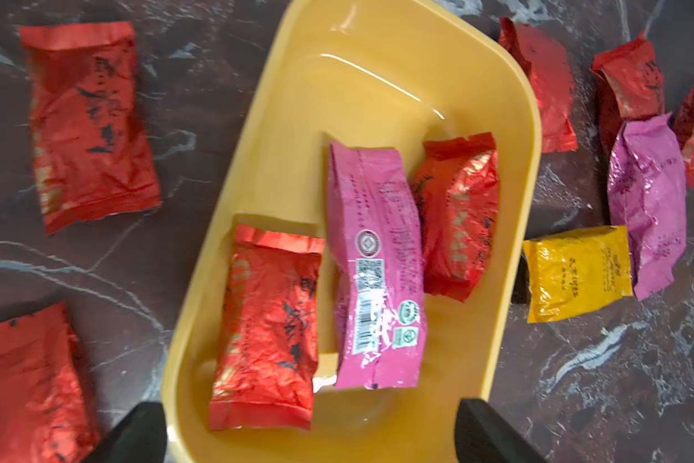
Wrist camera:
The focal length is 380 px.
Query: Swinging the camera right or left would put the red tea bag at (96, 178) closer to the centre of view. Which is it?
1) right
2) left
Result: 2
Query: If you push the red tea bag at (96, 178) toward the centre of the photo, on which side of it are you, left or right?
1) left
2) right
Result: 1
